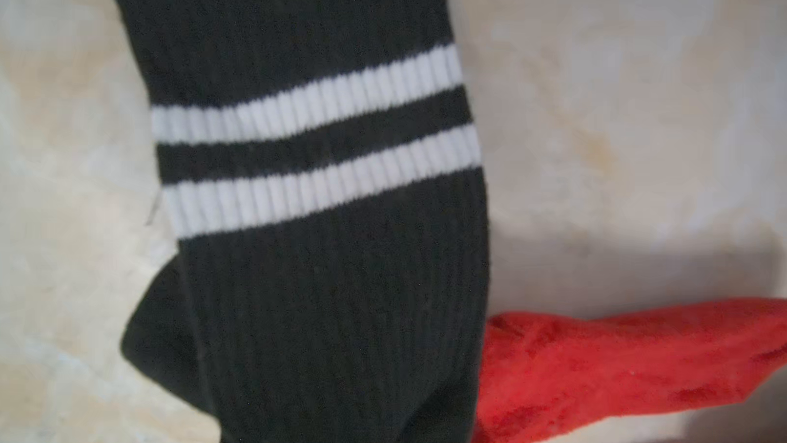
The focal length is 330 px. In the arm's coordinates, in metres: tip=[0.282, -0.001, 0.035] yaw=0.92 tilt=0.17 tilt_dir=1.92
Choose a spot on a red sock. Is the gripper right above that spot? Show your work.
Red sock: at (567, 372)
Going straight down, the gripper lands at: (342, 375)
Error right in the image ≈ 0.079 m
Error up in the image ≈ 0.004 m
Image right, in the arm's axes = (cos(yaw), sin(yaw)) = (cos(0.92), sin(0.92)) = (0.606, 0.796)
Image up, in the arm's axes = (-sin(yaw), cos(yaw)) = (-0.796, 0.606)
Move = error right × image right + error up × image up = 0.079 × (0.606, 0.796) + 0.004 × (-0.796, 0.606) = (0.045, 0.065) m
Goal = tip + move = (0.282, -0.001) + (0.045, 0.065) = (0.327, 0.064) m
Distance to move = √(0.045² + 0.065²) = 0.079 m
Lined up (within 0.02 m)? 0.079 ≥ 0.02, so no
